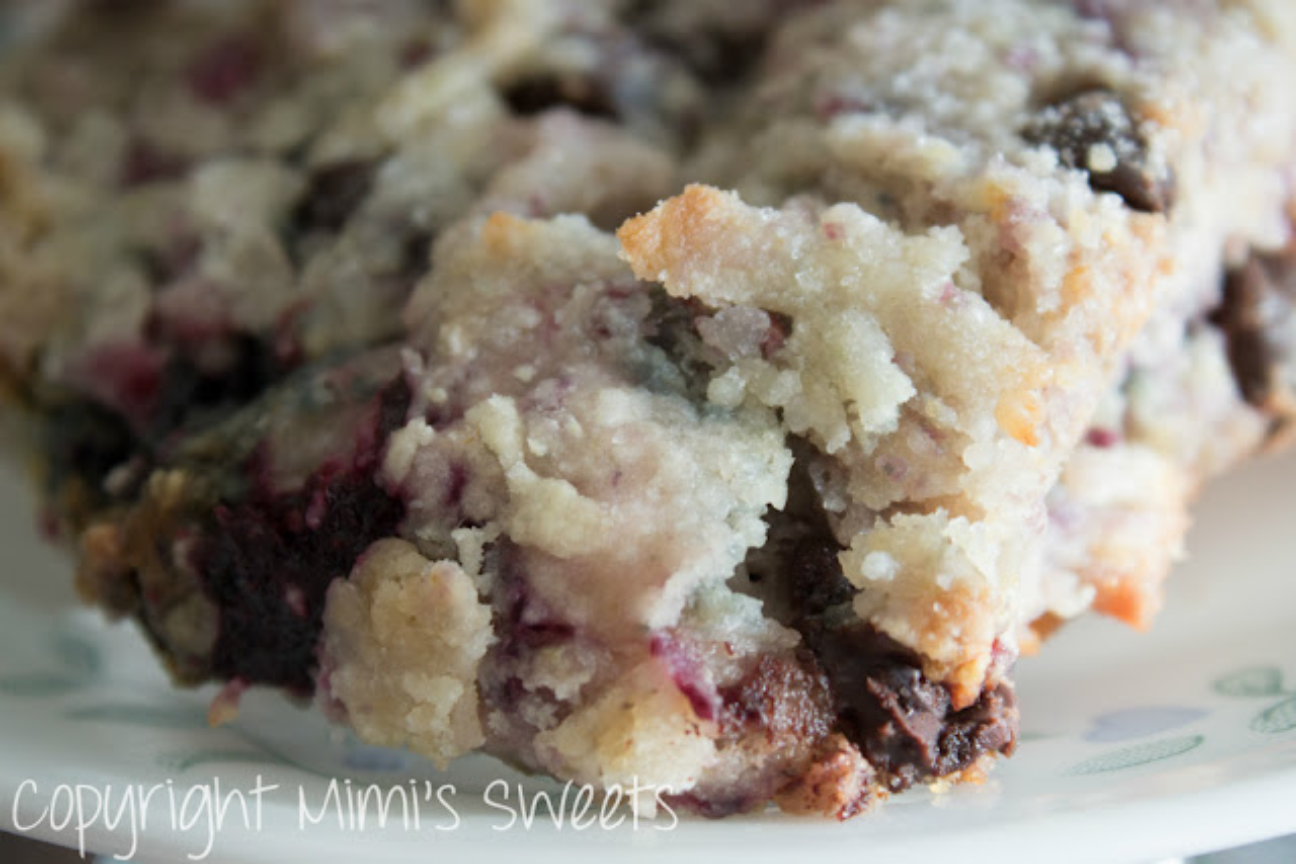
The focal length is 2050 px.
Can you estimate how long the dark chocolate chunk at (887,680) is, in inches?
0.6
